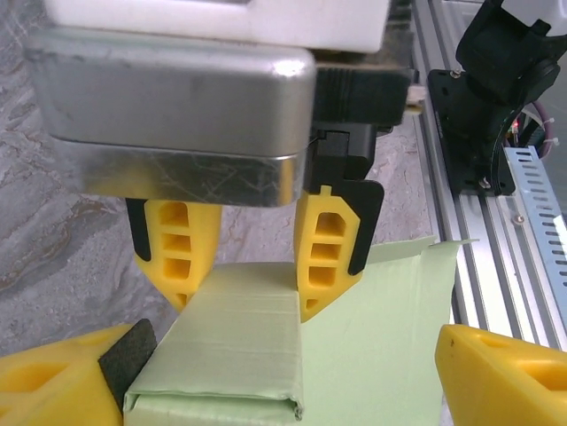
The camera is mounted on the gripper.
Say the depth of the spot at pixel (461, 409). Answer: About 8.1 cm
What margin of depth does the spot at pixel (471, 266) have over the spot at pixel (53, 328)? Answer: About 4.8 cm
How far back from the lens is the spot at pixel (525, 280)? Answer: About 33.6 cm
I want to know how far the spot at pixel (535, 68) is from the camera. Answer: About 30.3 cm
distance from camera to the spot at pixel (229, 377)? Answer: About 8.2 cm
